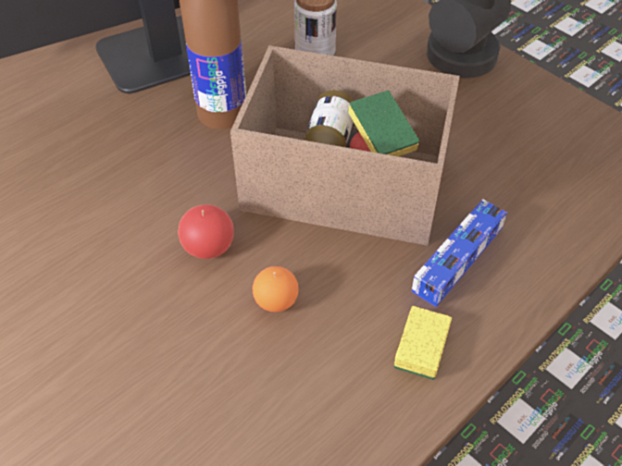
In the comparison between the monitor at (83, 17) and the box at (458, 252), the closer to the camera is the box.
Along the camera's viewing axis, the sponge at (383, 125) is 1.11 m out.
The point at (279, 177) sits 1.11 m from the camera.
Comparing how far the point at (435, 58) and the point at (407, 182) are from the camera, the farther is the point at (435, 58).
In this image, the depth of the point at (282, 130) is roughly 1.30 m.
